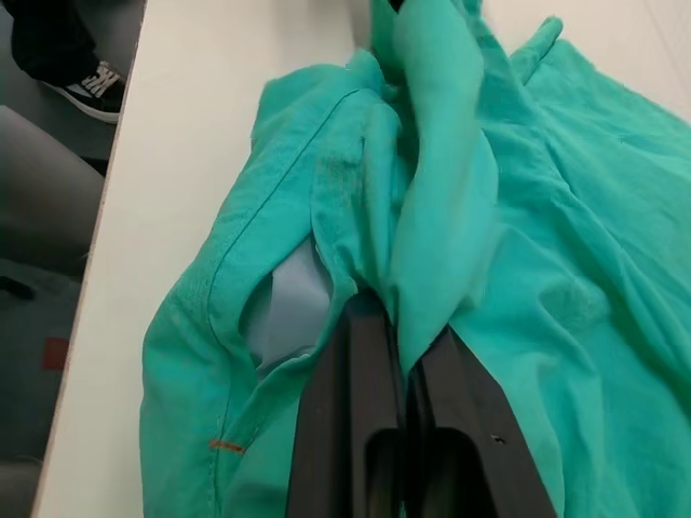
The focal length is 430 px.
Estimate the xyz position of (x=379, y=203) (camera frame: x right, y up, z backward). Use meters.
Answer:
(0.009, 0.013, -0.097)

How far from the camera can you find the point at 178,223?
0.15 metres

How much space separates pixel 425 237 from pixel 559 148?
14.6 centimetres

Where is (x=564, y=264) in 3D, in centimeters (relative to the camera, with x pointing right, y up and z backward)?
(8.3, -0.2, -15.7)

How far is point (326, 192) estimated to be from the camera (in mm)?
110

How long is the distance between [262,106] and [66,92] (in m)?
1.08

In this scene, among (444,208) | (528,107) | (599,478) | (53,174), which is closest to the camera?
(444,208)

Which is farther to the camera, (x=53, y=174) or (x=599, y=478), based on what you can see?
(x=53, y=174)

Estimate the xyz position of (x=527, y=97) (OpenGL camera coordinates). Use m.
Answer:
(0.083, 0.073, -0.189)

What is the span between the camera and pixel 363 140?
0.371 ft

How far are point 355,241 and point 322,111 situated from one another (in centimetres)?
4.7

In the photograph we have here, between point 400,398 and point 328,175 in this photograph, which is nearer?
point 400,398

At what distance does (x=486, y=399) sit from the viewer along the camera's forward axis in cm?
6.5

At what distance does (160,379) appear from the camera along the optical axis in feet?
0.34

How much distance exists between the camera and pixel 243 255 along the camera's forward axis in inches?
4.12

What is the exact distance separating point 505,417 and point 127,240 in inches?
5.01

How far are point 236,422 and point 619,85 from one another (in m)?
0.29

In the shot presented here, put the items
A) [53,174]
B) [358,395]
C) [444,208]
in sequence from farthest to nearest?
1. [53,174]
2. [444,208]
3. [358,395]

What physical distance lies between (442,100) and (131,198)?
0.11m

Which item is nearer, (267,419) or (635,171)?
(267,419)

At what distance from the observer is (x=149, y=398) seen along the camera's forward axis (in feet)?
0.34

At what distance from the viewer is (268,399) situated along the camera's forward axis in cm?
9.5

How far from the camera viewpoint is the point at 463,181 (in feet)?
0.32
